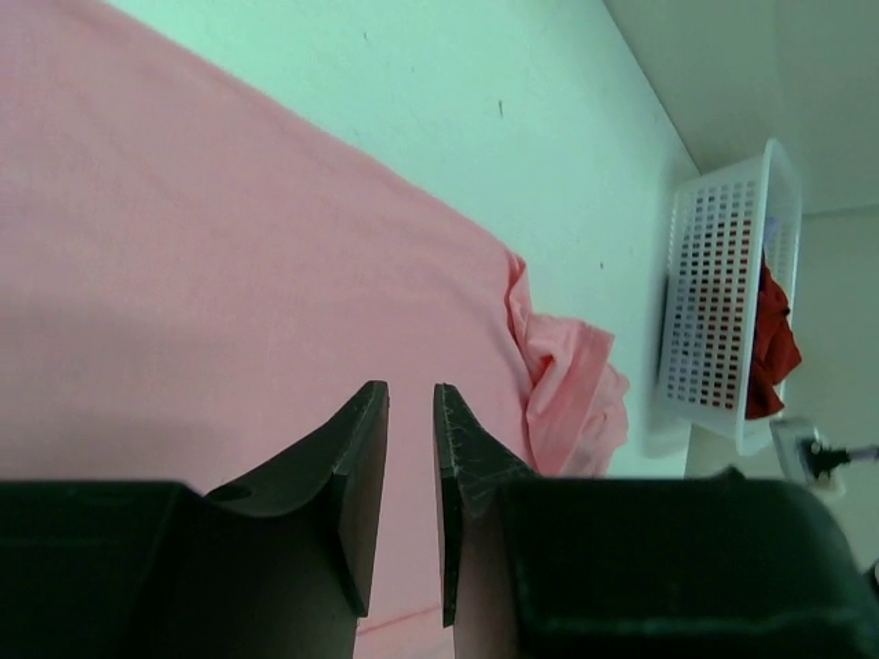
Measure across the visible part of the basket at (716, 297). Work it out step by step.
Actual span ≈ 29.9 cm
Edge pixels: (716, 433), (741, 161)
Span in pixels = √((741 − 716)² + (433 − 161)²) = 273 px
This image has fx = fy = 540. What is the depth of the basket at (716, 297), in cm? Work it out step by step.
Distance from the camera = focal length × actual span ÷ span in pixels = 540 × 29.9 ÷ 273 = 59.1 cm
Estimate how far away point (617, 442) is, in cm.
57.3
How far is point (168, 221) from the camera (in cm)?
21.4
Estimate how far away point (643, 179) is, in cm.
57.5
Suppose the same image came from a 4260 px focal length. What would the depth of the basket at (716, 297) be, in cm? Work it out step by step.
Distance from the camera = focal length × actual span ÷ span in pixels = 4260 × 29.9 ÷ 273 = 466.6 cm
